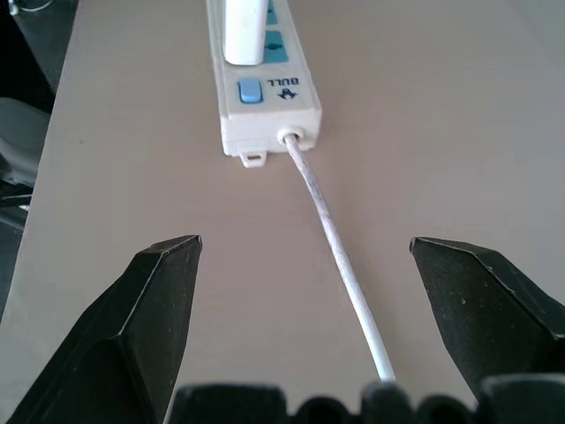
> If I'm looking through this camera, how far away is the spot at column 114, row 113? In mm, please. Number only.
228
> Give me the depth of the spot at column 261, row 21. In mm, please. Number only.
186
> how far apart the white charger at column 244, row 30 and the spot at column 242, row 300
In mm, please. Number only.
143
